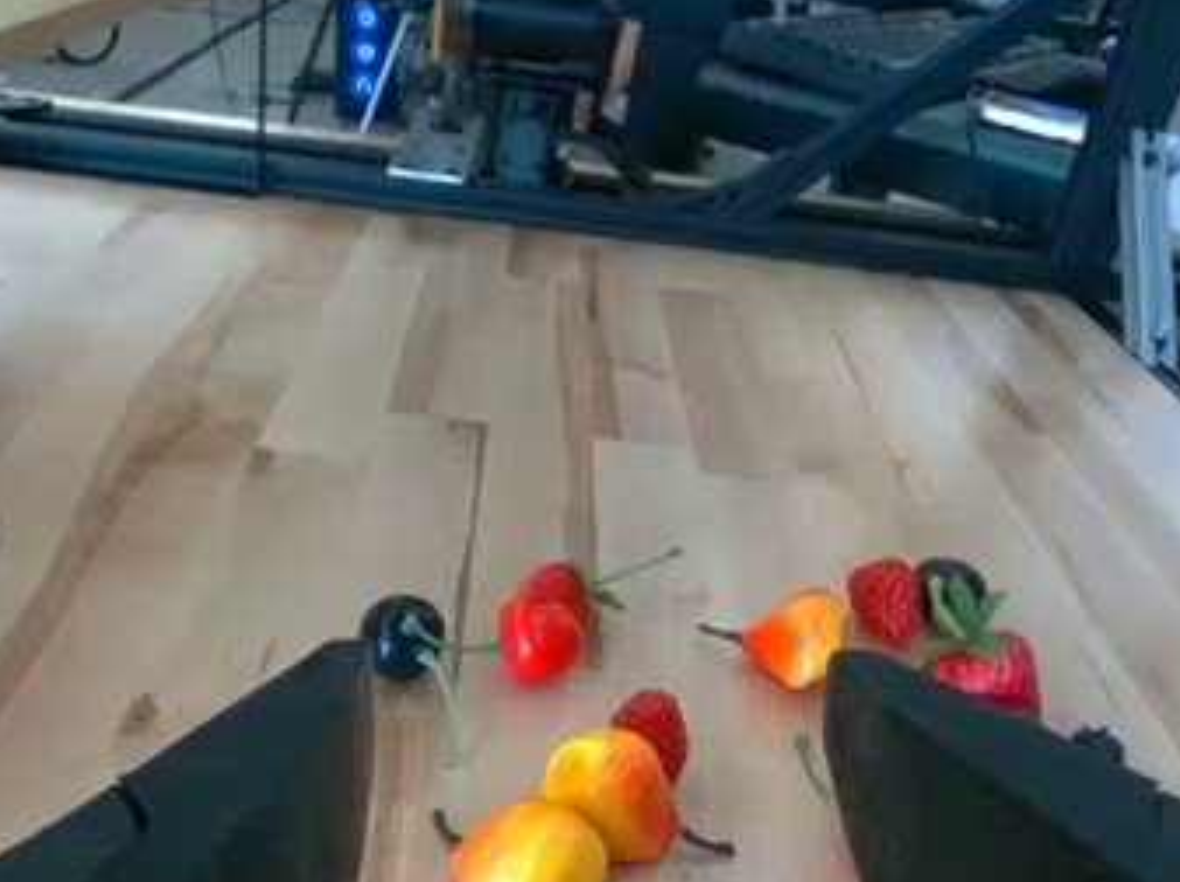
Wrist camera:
breadth of the fruit ... 0.9 inches.
viewer distance to the fruit ... 10.8 inches.
the fruit real-world length ... 1.5 inches.
